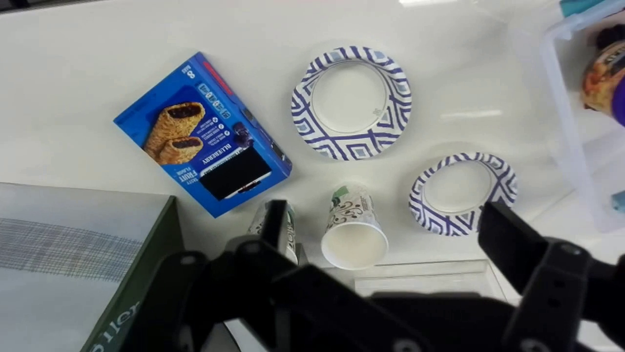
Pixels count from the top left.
Q: Work out whether the spot at 181,162 or the spot at 546,42 is the more distant one.
A: Of the spot at 181,162 and the spot at 546,42, the more remote from the camera is the spot at 181,162.
Q: Could you tell me how far apart the spot at 557,167 and the spot at 510,309 really are? A rough figure will do.
A: distance from the spot at 557,167 to the spot at 510,309 is roughly 532 millimeters
Q: Tell me the distance from the camera to the spot at 510,309. A rough figure will do.
A: The image puts the spot at 510,309 at a depth of 91 millimeters.
Q: How far from the camera would you say the spot at 92,36 is? A rough figure will do.
A: From the viewpoint of this photo, the spot at 92,36 is 448 millimeters away.
Q: Guess how far the spot at 298,244 is from the lens. A rough figure will do.
A: The spot at 298,244 lies at roughly 629 millimeters from the camera.
